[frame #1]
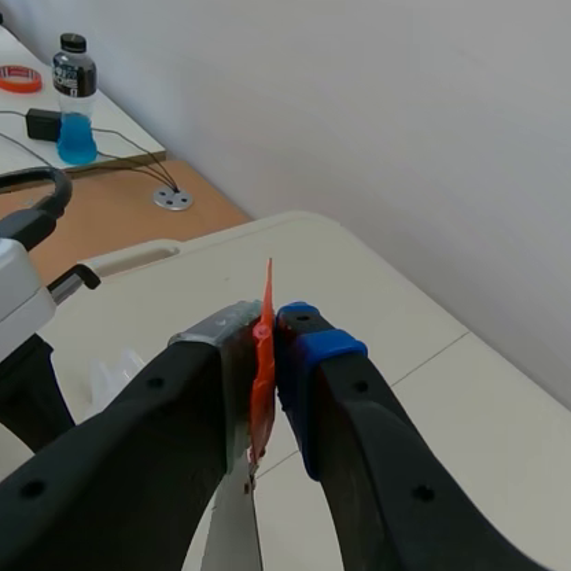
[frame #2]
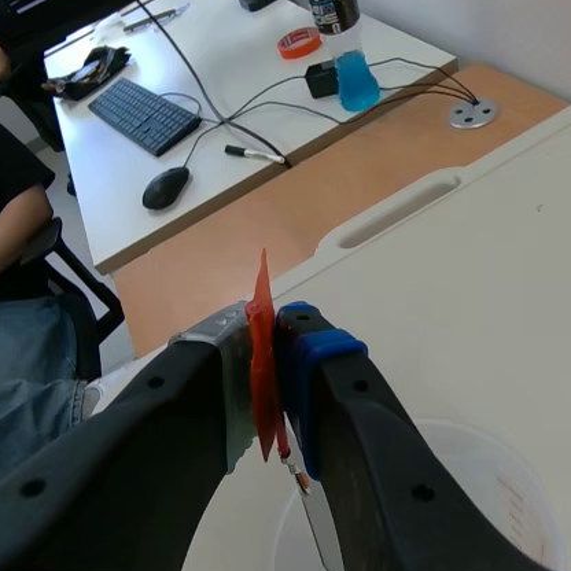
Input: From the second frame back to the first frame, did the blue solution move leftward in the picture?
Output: yes
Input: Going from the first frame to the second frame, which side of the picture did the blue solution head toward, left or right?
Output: right
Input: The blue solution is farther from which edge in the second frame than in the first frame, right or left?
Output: left
